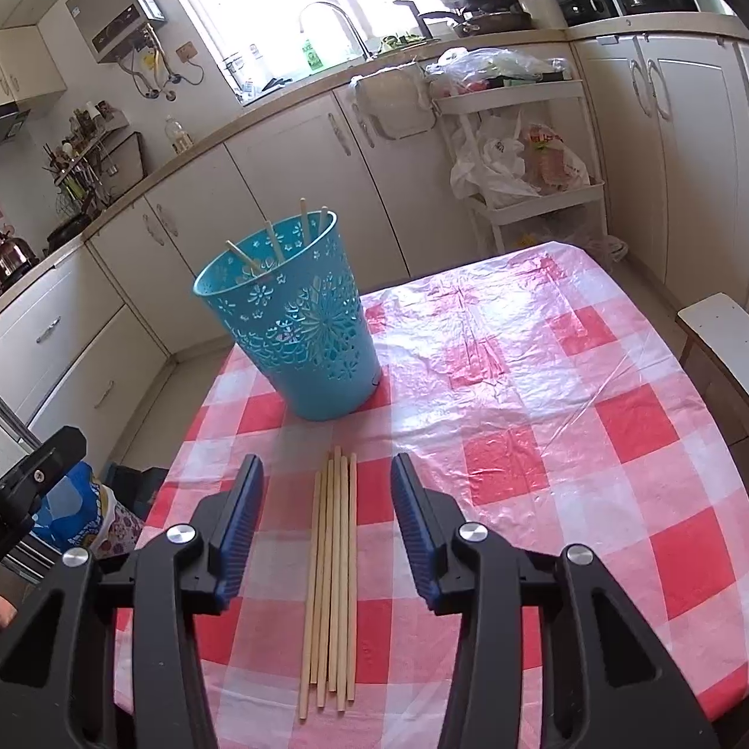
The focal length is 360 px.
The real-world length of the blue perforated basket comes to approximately 191 mm.
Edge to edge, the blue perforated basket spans 106 mm.
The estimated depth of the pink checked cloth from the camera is 258 mm.
